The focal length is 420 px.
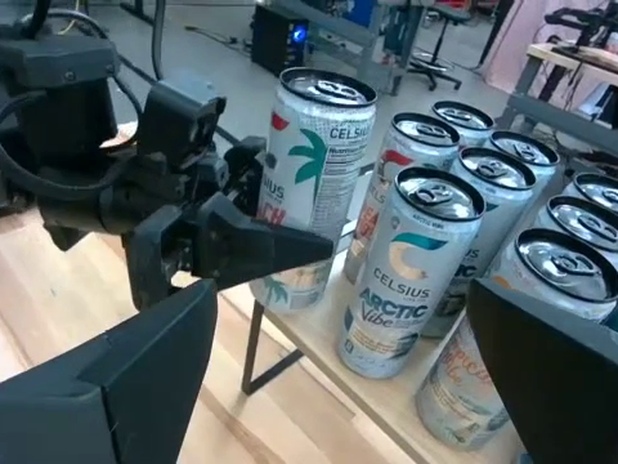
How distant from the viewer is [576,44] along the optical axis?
2442 mm

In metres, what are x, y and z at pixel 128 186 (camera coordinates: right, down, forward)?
(-0.117, -0.030, 0.271)

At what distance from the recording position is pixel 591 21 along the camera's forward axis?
7.982 feet

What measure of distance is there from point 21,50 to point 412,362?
33.8cm

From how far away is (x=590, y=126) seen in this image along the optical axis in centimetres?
235.1

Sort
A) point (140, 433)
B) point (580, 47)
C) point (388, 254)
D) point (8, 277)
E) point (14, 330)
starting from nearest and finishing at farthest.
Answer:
point (140, 433), point (388, 254), point (14, 330), point (8, 277), point (580, 47)

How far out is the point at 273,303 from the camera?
1.158 feet

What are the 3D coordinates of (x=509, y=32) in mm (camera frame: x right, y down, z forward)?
(1871, -1858, 3837)

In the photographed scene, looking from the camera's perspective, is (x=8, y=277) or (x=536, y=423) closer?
(x=536, y=423)

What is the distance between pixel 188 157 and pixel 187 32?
4.282 m

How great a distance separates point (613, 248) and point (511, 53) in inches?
172.95

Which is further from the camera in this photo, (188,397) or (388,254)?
(388,254)

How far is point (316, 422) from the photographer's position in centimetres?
43.9

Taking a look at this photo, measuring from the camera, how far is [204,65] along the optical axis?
3388 millimetres

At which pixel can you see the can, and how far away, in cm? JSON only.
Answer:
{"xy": [313, 181], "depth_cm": 23.0}

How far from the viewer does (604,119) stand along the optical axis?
98.76 inches

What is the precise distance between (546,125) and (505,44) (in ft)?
5.970

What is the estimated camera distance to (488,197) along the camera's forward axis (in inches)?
10.50
